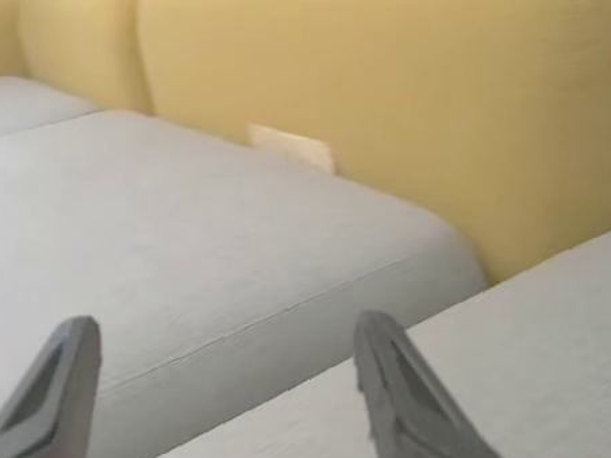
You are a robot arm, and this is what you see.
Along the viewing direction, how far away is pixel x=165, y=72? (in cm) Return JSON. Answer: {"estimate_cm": 148.9}
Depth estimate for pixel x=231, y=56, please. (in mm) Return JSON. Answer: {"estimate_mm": 1210}
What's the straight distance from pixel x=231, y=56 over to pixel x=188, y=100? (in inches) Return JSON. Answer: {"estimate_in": 9.4}
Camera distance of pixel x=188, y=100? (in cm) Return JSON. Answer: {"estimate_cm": 141.4}
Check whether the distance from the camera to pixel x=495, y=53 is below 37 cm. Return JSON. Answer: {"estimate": false}
